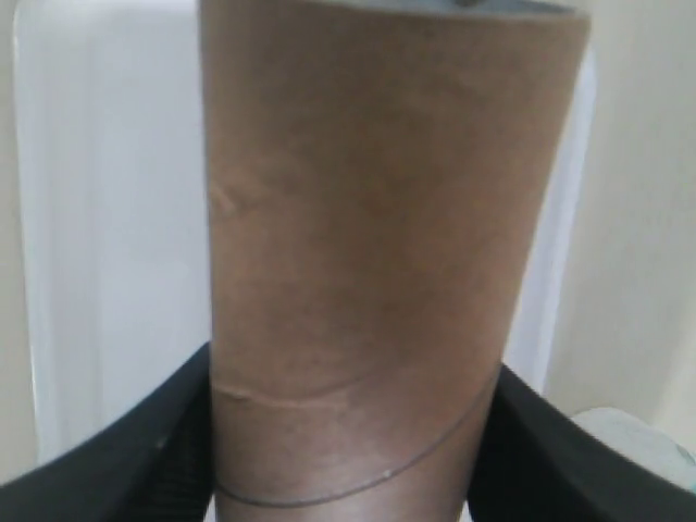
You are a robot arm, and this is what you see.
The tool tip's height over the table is 2.9 in.
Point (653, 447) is 0.7 in above the table.
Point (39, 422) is 0.0 in above the table.
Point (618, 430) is 0.6 in above the table.
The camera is 6.9 in above the table.
